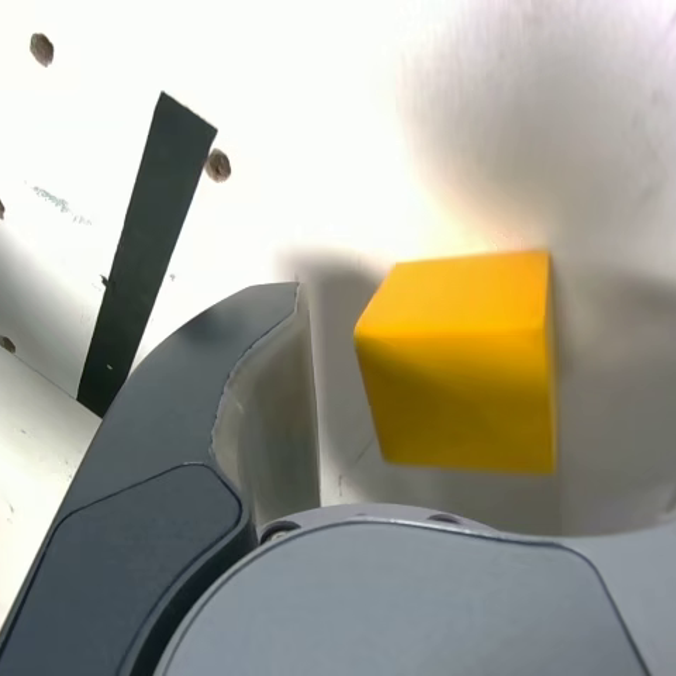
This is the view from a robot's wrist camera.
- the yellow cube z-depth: 4.5 inches
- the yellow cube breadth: 1.6 inches
